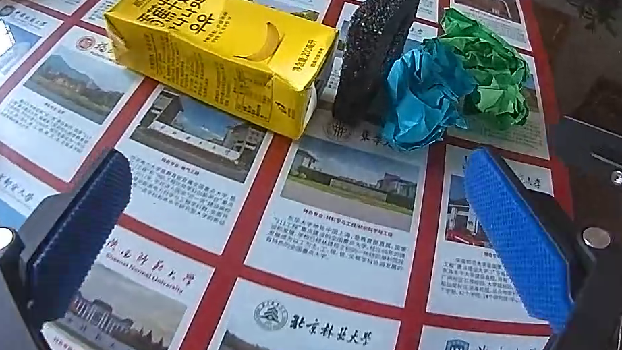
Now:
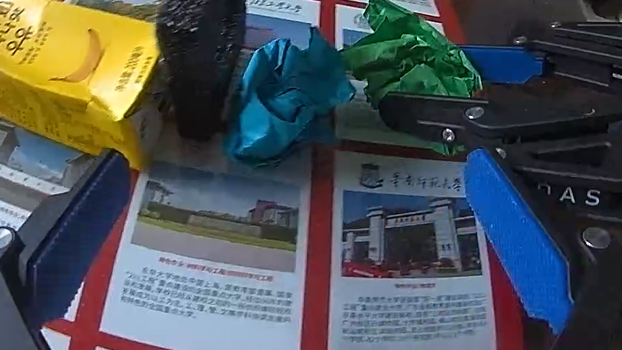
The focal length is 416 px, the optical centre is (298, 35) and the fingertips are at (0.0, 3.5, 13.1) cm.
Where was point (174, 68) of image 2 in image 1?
[352, 59]
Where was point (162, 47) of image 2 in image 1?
[349, 41]
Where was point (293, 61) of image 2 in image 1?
[431, 67]
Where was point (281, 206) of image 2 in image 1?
[403, 180]
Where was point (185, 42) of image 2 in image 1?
[371, 41]
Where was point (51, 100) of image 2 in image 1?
[235, 72]
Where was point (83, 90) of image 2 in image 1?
[265, 67]
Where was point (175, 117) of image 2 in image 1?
[333, 100]
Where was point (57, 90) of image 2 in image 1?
[244, 64]
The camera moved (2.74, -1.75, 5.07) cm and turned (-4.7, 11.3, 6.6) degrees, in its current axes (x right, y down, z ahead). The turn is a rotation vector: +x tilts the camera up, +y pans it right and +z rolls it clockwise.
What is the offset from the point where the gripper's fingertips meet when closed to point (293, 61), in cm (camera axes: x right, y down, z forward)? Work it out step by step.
Same point in image 1: (431, 67)
Lens distortion: too large to triangulate
Estimated depth ≈ 16.8 cm
Right of the camera = (x − centre x) × depth ÷ focal length = (293 − 298) × 16.8 ÷ 416 = -0.2 cm
Down from the camera = (y − centre y) × depth ÷ focal length = (61 − 35) × 16.8 ÷ 416 = 1.1 cm
Offset = (right, down, depth) − fingertips = (-0.2, 1.1, 16.8) − (0.0, 3.5, 13.1) = (-0.2, -2.4, 3.7) cm
Between the fingers? no
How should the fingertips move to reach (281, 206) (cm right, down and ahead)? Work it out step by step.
Same point in image 1: (403, 180)
Lens distortion: small
With the camera's turn undone = (403, 180) rotated by (4.7, -11.3, -6.6) degrees = (331, 131)
Parallax in y = 131 − 206 = -75 px
Pixels from centre = 131 − 35 = 96 px
Depth = (focal length × move down − pixels from centre × move ahead) ÷ parallax = (416 × (-1.75) − 96 × 5.07) ÷ (-75) = (-728 − 486.72) ÷ (-75) = -1214.72 ÷ (-75) = 16.2 cm
Right of the camera ≈ -0.7 cm
Down from the camera ≈ 7.1 cm
Offset = (right, down, depth) − fingertips = (-0.7, 7.1, 16.2) − (0.0, 3.5, 13.1) = (-0.7, 3.6, 3.1) cm
Between the fingers? no
